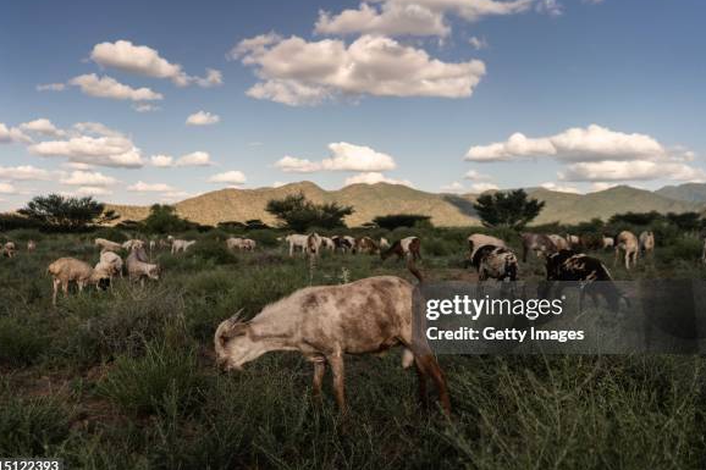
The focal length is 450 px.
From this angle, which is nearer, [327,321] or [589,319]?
[327,321]

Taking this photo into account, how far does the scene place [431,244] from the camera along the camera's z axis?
25919mm

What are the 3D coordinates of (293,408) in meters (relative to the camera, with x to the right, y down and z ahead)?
(-0.53, 1.55, 4.04)

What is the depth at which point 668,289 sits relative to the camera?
10754 mm

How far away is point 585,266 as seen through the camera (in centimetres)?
800

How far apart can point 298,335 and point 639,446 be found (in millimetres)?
2698

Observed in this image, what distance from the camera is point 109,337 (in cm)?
624

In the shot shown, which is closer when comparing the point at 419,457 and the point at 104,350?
the point at 419,457

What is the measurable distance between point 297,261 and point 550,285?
14170mm

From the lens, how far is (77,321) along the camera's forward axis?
23.5 feet

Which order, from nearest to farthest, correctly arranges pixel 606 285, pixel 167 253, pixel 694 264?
pixel 606 285 → pixel 694 264 → pixel 167 253

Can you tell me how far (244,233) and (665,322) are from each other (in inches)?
1359

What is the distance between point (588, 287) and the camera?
783 cm

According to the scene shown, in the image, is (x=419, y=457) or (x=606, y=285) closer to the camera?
(x=419, y=457)

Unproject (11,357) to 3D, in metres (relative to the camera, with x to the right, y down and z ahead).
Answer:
(-4.71, 1.69, 6.18)

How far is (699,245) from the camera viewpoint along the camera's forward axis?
1866 centimetres

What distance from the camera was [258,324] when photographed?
14.4 ft

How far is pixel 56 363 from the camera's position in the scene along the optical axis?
6113 mm

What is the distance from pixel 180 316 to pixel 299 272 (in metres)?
5.27

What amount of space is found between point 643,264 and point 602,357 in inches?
632

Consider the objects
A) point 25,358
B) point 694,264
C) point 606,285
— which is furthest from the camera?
point 694,264

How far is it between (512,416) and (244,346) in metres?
2.46

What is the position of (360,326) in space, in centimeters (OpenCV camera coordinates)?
(7, 85, 419)
